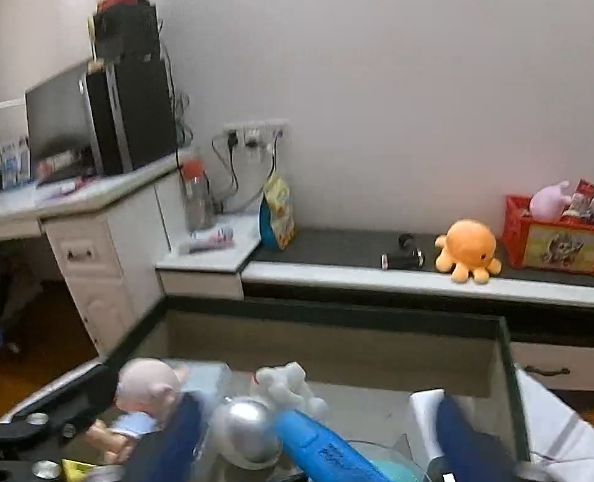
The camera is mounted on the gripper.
- In terms of depth, which comes first from the camera: the blue dress located at (x=134, y=424) or the dark-rimmed storage box located at (x=336, y=313)?
- the blue dress
- From the camera's point of view, which is nearer: the spot at (x=350, y=262) or the blue highlighter located at (x=355, y=480)?
- the blue highlighter located at (x=355, y=480)
- Which has more distance from the camera: the spot at (x=212, y=144) or the spot at (x=285, y=44)?
- the spot at (x=212, y=144)
